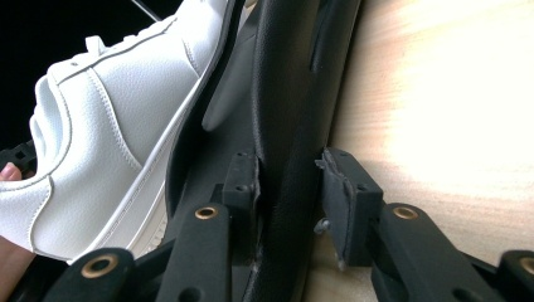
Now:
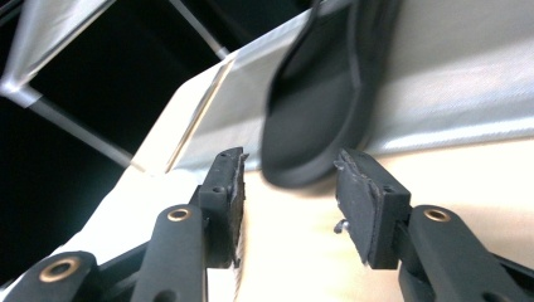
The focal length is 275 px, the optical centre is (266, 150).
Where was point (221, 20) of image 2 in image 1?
out of view
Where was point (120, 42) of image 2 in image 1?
out of view
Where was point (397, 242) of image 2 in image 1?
on the gripper
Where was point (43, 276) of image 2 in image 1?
on the gripper
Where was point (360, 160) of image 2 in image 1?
on the gripper
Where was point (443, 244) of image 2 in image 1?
on the gripper
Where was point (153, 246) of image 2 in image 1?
on the gripper
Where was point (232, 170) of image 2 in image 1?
on the gripper
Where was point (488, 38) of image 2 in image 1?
out of view
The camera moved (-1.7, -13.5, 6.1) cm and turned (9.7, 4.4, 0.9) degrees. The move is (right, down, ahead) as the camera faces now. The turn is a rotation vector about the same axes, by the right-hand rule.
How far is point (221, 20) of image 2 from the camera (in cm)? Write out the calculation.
Same point in image 1: out of view, so can't triangulate
Depth ≈ 155.6 cm
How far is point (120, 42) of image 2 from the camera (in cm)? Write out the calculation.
Same point in image 1: out of view, so can't triangulate
Depth ≈ 128.3 cm
